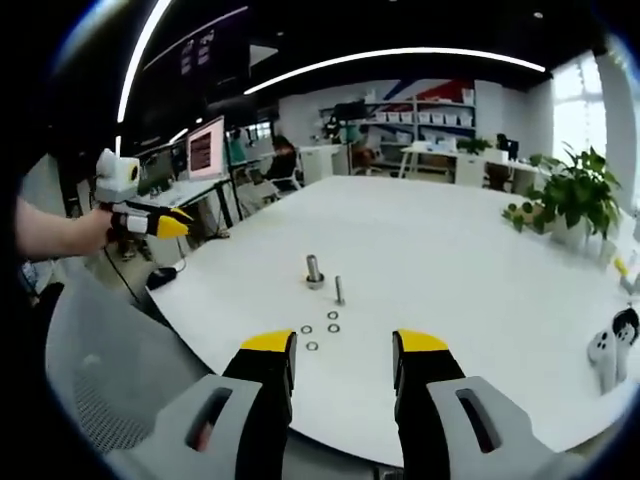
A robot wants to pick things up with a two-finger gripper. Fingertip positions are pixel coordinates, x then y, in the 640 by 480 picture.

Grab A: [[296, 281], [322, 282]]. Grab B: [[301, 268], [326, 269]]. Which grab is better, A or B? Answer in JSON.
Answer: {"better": "B", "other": "misses"}

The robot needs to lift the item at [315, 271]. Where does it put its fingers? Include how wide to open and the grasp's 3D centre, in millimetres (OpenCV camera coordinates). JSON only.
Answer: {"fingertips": [[304, 278], [321, 262]], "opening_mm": 57, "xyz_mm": [-46, 61, 400]}

